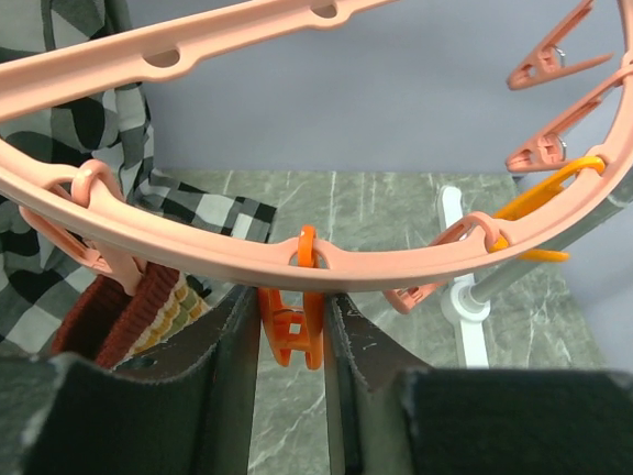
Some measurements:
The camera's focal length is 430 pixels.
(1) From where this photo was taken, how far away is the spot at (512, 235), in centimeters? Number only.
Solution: 14
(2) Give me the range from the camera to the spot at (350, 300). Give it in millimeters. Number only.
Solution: 120
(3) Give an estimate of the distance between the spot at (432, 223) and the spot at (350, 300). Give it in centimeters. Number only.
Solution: 54
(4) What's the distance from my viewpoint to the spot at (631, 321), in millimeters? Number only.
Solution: 585
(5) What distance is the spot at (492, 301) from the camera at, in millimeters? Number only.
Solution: 589
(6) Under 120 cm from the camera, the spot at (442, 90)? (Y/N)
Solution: Y.
